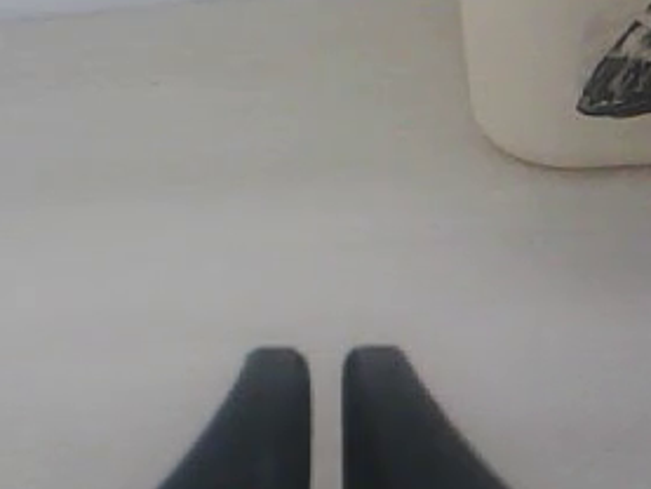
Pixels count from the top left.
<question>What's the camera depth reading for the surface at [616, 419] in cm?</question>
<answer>36.7</answer>
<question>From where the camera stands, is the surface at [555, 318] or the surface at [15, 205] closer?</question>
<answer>surface at [555, 318]</answer>
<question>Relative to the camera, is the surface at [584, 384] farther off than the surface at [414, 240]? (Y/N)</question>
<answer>N</answer>
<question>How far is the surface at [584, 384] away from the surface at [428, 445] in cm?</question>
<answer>29.6</answer>
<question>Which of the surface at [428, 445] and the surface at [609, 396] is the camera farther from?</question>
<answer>surface at [609, 396]</answer>
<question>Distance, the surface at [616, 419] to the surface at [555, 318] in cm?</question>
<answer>5.1</answer>
